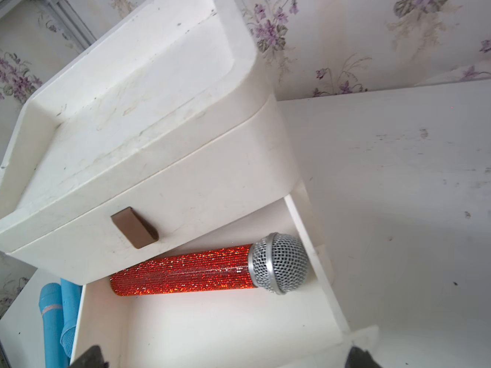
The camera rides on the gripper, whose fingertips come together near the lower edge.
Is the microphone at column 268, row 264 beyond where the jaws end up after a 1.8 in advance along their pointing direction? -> yes
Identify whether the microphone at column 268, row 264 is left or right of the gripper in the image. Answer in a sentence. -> It's right for the microphone at column 268, row 264.
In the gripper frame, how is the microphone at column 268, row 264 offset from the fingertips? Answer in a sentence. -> Shift 1.5 in right, 1.4 in down and 4.3 in forward.
